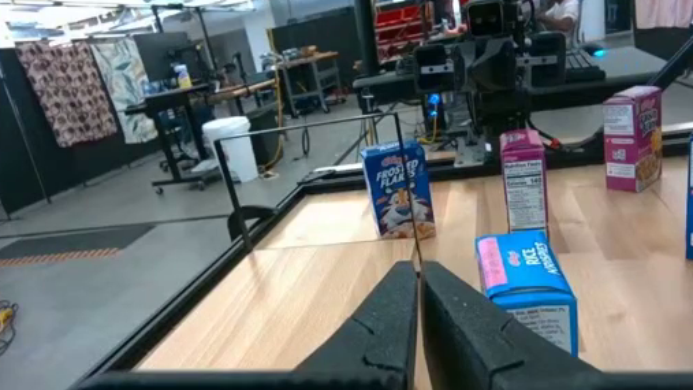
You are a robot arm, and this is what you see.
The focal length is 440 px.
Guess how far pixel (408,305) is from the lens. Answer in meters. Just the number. 0.078
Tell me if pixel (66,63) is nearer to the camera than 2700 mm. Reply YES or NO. NO
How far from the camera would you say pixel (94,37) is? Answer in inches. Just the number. 217.3
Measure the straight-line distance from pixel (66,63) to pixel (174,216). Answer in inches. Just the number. 114.3
